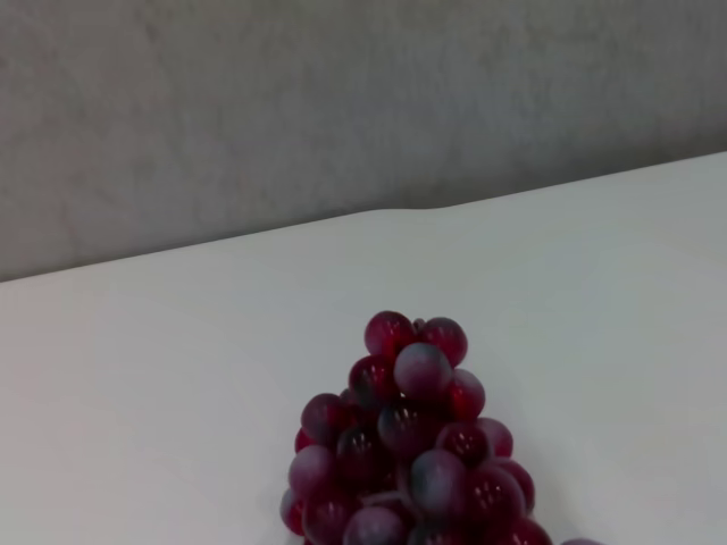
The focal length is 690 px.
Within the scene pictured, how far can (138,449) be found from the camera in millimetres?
295

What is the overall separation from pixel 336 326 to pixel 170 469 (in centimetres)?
11.2

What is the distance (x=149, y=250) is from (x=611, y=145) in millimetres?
326

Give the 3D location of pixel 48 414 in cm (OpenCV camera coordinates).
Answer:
(-14.4, 6.5, 32.7)

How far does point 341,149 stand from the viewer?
1.493 feet

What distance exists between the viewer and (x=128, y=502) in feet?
0.875

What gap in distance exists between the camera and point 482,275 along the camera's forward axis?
0.380m

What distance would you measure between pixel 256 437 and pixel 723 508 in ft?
0.565

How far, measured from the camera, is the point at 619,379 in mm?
287

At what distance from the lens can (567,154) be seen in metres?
0.480

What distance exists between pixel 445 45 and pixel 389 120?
2.25 inches

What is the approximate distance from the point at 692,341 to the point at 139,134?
333mm

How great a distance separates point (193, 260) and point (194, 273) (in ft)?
0.066

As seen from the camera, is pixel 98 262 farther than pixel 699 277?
Yes

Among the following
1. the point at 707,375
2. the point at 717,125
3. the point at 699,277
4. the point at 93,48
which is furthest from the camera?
the point at 717,125

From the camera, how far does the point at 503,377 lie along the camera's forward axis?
300 mm

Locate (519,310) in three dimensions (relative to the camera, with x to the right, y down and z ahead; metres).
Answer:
(0.081, 0.017, 0.344)

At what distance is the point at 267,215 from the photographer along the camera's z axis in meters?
0.472

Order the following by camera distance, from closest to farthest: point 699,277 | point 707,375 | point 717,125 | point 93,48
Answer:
point 707,375
point 699,277
point 93,48
point 717,125

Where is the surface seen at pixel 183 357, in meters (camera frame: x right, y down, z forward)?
(-0.088, 0.042, 0.353)

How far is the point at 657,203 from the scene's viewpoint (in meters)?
0.422

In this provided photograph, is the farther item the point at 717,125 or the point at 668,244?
the point at 717,125
